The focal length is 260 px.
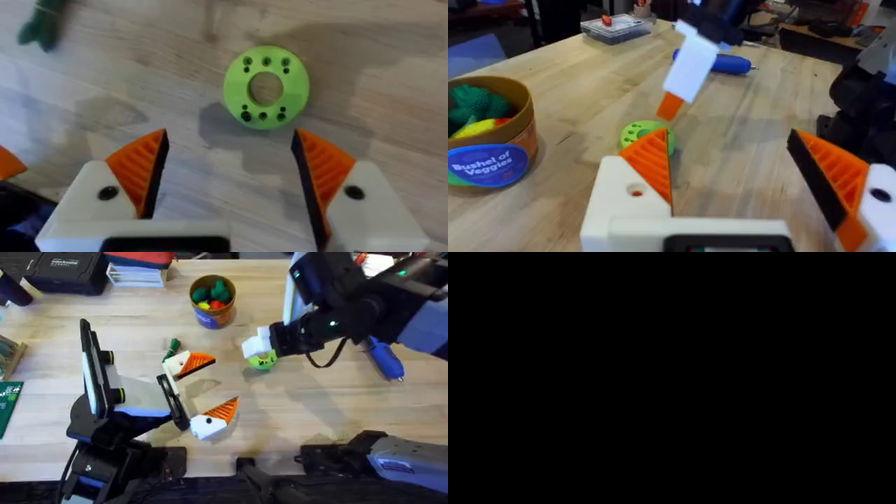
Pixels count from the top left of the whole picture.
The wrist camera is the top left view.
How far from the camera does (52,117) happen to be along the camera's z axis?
354 mm

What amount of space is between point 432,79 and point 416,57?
2.8cm

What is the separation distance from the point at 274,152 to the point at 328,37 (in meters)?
0.14

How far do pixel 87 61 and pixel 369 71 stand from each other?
0.33 meters

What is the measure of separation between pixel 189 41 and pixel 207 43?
2.2 centimetres

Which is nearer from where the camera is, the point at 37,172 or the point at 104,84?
the point at 104,84

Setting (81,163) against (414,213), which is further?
(81,163)

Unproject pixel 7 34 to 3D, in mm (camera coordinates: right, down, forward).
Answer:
(-294, -118, 341)

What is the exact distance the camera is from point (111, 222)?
0.12 metres

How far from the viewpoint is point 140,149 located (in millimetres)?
185

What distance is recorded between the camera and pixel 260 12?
0.27 metres

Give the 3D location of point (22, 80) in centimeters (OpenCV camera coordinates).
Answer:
(-28.1, -5.7, 35.2)

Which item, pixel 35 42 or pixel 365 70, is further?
pixel 35 42

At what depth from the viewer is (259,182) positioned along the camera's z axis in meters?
0.31

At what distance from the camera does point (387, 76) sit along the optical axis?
0.26m

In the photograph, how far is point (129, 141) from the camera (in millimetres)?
336

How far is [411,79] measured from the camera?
253mm

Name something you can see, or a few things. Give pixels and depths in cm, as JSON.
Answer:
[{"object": "lime disc", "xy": [266, 88], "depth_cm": 28.1}]
